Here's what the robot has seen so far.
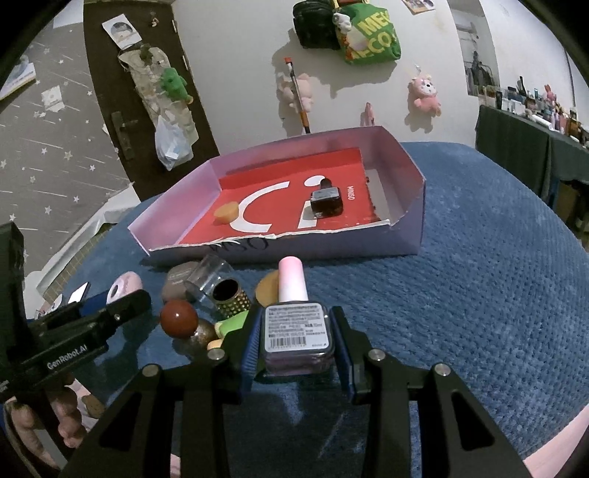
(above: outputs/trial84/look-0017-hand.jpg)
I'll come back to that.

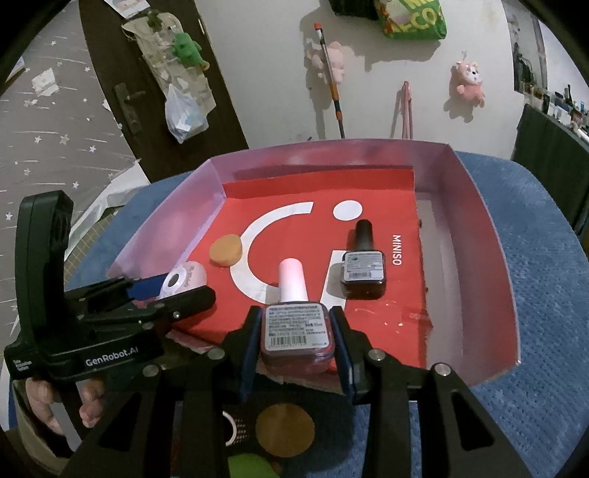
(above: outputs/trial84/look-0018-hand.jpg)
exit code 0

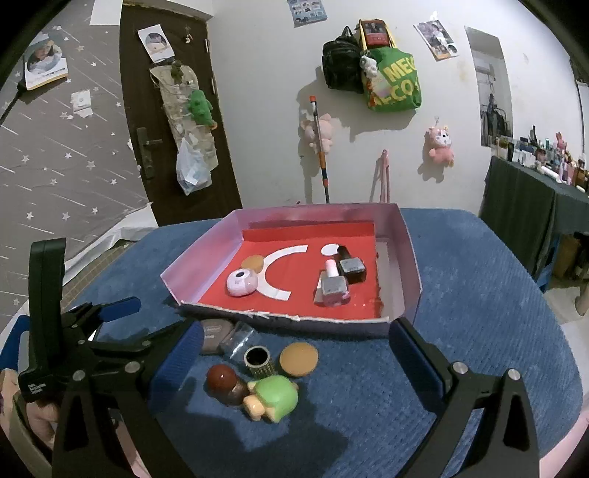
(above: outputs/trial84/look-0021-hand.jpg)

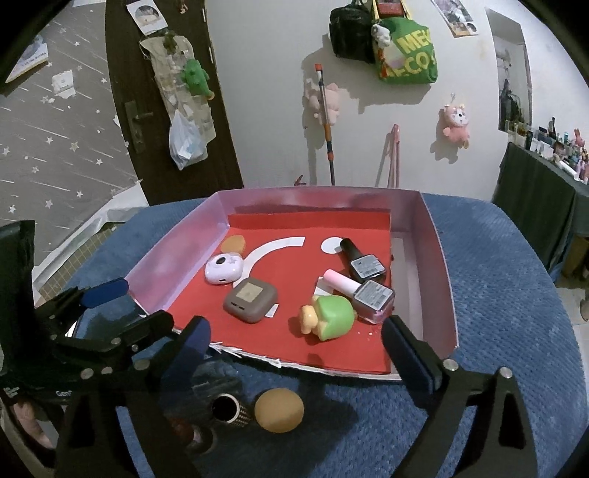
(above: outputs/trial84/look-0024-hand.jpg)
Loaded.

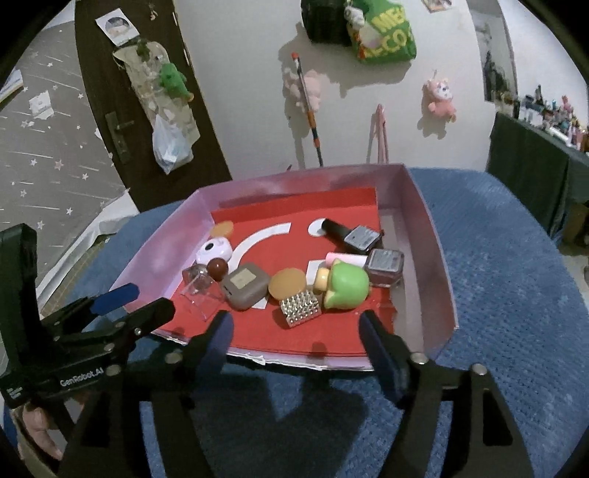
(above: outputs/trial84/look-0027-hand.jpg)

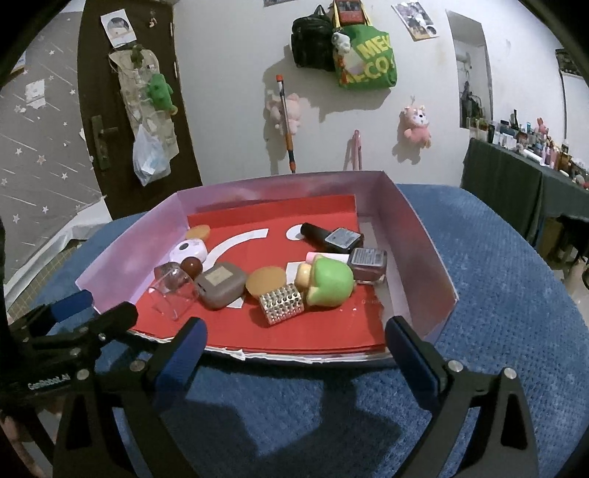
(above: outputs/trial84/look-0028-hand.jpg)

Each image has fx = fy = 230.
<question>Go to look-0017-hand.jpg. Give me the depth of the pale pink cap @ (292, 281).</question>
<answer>approx. 134 millimetres</answer>
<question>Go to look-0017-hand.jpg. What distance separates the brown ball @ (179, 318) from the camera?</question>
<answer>approx. 123 millimetres</answer>
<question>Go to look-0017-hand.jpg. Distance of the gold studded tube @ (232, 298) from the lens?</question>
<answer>approx. 151 millimetres</answer>
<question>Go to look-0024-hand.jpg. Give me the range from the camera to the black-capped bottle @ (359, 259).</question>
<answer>approx. 241 millimetres</answer>
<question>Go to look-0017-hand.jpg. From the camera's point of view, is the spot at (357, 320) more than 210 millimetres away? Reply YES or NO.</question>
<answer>NO</answer>
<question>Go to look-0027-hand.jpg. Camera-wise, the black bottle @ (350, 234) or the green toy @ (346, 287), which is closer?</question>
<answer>the green toy</answer>
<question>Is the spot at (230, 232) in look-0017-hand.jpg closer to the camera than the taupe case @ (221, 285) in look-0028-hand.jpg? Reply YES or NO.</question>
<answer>NO</answer>
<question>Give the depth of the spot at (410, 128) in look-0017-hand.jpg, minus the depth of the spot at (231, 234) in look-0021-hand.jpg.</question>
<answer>664 millimetres</answer>
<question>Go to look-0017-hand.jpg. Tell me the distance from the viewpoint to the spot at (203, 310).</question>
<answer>approx. 189 millimetres</answer>
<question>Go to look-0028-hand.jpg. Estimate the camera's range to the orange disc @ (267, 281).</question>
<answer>approx. 197 millimetres</answer>
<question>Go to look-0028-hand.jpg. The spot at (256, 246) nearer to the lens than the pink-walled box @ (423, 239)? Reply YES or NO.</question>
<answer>NO</answer>
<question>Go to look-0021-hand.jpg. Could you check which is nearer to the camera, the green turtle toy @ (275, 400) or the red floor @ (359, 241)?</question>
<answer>the green turtle toy</answer>
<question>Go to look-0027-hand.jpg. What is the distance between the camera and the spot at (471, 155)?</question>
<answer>approx. 981 millimetres</answer>
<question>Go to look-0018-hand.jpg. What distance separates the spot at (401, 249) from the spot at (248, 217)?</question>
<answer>approx. 185 millimetres</answer>
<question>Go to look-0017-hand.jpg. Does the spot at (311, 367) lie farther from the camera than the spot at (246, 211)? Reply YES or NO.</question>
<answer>NO</answer>
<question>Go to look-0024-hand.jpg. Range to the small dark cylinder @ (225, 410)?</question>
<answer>approx. 137 millimetres</answer>
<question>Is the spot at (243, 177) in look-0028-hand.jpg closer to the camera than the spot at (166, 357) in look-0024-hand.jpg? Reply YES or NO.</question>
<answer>NO</answer>
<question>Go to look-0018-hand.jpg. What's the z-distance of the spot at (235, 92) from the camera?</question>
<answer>approx. 1137 millimetres</answer>
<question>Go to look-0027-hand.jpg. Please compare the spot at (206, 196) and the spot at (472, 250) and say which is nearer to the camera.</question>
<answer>the spot at (472, 250)</answer>
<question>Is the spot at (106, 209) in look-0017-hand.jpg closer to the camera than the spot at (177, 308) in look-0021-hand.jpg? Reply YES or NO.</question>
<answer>NO</answer>
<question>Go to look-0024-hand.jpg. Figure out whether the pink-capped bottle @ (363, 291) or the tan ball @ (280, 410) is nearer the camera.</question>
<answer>the tan ball</answer>
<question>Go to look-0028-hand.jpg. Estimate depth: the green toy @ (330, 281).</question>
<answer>approx. 167 millimetres</answer>
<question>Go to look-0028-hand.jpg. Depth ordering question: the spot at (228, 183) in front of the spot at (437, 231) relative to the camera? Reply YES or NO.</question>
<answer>NO</answer>
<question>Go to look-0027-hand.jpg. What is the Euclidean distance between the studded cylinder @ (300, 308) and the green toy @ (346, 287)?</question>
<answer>approx. 41 millimetres</answer>
